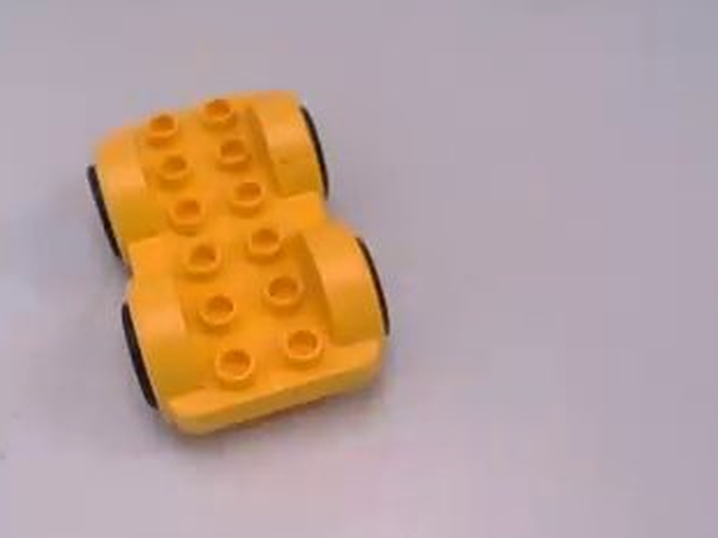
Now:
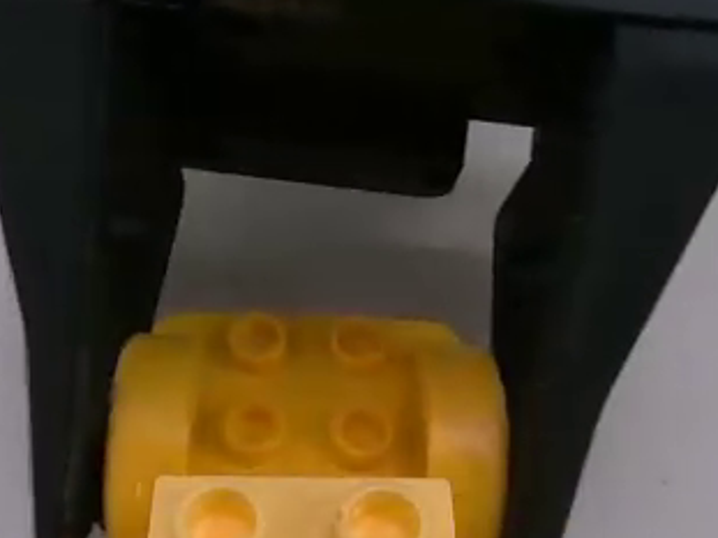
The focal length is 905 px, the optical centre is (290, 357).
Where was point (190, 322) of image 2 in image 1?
[122, 133]
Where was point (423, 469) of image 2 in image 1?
[279, 159]
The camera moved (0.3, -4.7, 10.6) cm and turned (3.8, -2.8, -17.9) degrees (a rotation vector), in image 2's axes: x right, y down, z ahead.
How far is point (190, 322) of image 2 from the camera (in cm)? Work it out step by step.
In image 1: (122, 133)
Lens distortion: small
Corrected for the turn = (122, 133) rotated by (-3.8, 2.8, 17.9) degrees = (235, 163)
Disparity in y = 163 - 322 = -159 px
Pixels from centre = 163 - 357 = -194 px
Depth = (focal length · move down - pixels from centre · move ahead) / disparity = (905 · (-4.7) - (-194) · 10.6) / (-159) = (-4253.5 - (-2056.4)) / (-159) = -2197.1 / (-159) = 13.8 cm
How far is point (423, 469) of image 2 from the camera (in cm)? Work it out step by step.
In image 1: (279, 159)
Lens distortion: small
Corrected for the turn = (279, 159) rotated by (-3.8, 2.8, 17.9) degrees = (374, 233)
Disparity in y = 233 - 469 = -236 px
Pixels from centre = 233 - 357 = -124 px
Depth = (focal length · move down - pixels from centre · move ahead) / disparity = (905 · (-4.7) - (-124) · 10.6) / (-236) = (-4253.5 - (-1314.4)) / (-236) = -2939.1 / (-236) = 12.5 cm
